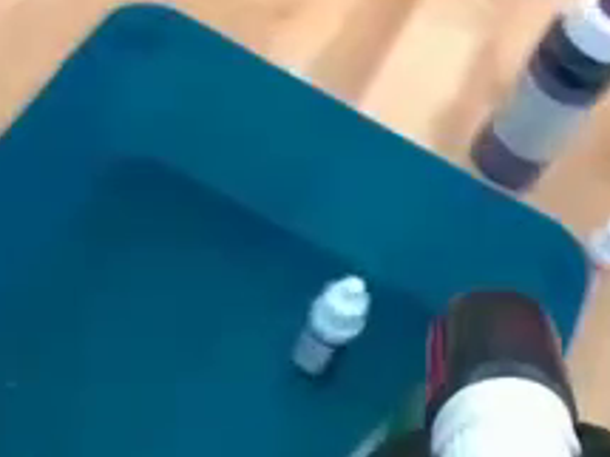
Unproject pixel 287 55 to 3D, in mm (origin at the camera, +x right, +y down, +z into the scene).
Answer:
(-6, -76, 421)

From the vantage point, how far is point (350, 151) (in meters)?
0.330

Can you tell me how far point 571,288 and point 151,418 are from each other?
0.488ft

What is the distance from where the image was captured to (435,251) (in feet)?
1.132

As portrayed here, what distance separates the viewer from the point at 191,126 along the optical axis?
352 millimetres

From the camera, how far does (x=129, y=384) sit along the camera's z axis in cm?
31.6

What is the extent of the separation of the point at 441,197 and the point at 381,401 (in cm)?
7.8

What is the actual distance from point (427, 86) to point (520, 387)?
35.0 centimetres

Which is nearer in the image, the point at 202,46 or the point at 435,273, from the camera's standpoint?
the point at 202,46

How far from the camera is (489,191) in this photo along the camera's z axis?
1.035ft

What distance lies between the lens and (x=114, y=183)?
1.173 ft

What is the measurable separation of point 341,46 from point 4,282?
7.60 inches

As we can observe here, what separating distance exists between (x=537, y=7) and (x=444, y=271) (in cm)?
20.5

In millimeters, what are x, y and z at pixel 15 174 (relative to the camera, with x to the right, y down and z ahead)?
(-87, -16, 294)

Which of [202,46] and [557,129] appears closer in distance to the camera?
[202,46]

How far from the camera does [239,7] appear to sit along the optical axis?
430 millimetres

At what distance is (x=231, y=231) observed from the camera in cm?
36.0

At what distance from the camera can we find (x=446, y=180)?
32.0cm

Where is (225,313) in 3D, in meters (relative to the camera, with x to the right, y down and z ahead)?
(-0.028, 0.031, 0.340)

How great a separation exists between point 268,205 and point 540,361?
0.265m
